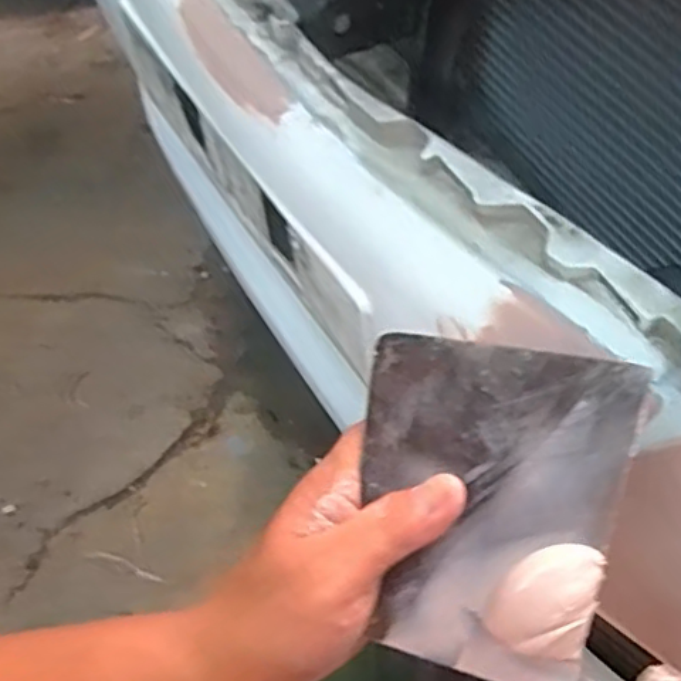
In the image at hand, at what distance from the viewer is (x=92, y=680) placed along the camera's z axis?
1.051 feet

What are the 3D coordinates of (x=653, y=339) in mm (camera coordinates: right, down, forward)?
(149, 0, 364)

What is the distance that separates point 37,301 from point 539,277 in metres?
1.110

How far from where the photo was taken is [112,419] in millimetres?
1208

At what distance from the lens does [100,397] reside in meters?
1.239

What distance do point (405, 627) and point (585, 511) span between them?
0.301 feet

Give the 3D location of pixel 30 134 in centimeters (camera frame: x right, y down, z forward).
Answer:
(-52.8, -33.9, 165.7)

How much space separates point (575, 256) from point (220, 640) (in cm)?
24.2

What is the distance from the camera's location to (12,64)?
1794mm

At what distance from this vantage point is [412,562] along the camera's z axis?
304mm

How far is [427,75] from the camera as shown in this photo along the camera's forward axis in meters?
0.705

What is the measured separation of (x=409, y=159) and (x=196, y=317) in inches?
35.17

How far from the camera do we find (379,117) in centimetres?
50.1

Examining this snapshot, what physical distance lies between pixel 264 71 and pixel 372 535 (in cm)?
41.5

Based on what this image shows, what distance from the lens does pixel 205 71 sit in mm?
646

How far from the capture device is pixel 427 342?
0.925 ft

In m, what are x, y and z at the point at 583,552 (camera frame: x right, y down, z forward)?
(0.091, 0.079, 0.279)
